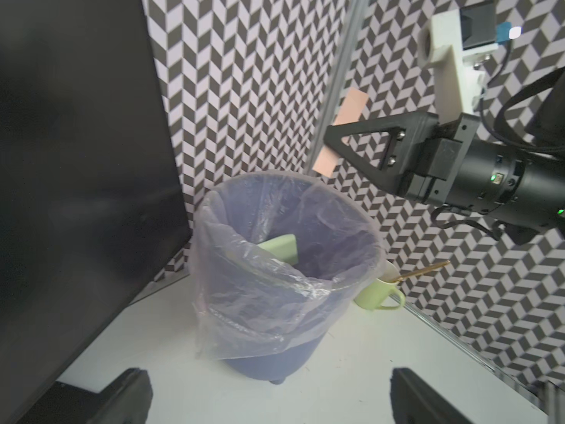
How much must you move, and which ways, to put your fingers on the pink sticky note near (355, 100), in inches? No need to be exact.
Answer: 4 inches right, 3 inches up, 8 inches forward
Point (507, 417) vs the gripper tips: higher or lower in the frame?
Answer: lower
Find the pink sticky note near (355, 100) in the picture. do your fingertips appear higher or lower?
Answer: lower
